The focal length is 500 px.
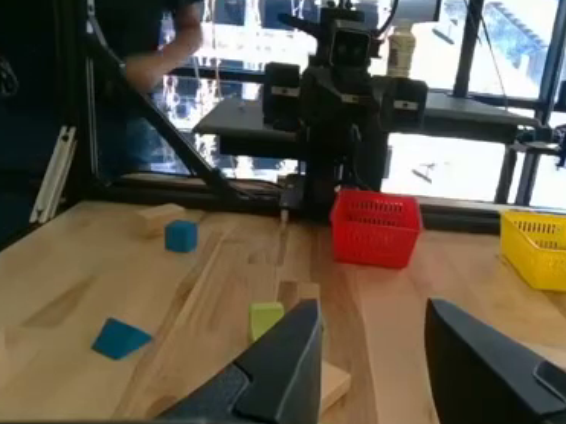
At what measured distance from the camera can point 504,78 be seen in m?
3.490

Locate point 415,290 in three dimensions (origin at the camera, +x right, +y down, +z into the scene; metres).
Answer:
(0.149, 0.088, 0.540)

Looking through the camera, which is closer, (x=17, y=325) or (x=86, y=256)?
(x=17, y=325)

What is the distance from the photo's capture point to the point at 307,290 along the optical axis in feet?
1.728

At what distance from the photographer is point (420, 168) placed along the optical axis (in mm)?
2989

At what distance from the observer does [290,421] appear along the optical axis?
0.069m

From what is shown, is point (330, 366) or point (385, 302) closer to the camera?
point (330, 366)

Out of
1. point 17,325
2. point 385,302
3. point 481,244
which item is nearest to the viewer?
point 17,325

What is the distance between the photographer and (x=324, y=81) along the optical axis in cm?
56.6

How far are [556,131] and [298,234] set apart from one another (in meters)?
2.324

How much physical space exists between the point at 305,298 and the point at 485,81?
351.5 cm

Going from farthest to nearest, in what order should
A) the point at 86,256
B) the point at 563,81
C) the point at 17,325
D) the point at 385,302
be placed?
the point at 563,81 → the point at 86,256 → the point at 385,302 → the point at 17,325

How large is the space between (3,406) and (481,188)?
2.975 meters

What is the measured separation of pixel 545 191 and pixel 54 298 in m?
3.530

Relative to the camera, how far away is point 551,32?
3381 mm

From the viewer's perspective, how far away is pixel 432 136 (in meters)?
1.147

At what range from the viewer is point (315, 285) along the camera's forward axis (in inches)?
21.26

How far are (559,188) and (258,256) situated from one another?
3.354 m

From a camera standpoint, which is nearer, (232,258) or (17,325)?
(17,325)

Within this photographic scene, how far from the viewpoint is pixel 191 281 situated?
1.754 ft

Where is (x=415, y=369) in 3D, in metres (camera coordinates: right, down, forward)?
(0.111, 0.132, 0.400)

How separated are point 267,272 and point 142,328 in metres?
0.169

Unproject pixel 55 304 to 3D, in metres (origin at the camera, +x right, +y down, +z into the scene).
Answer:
(-0.206, 0.085, 0.469)
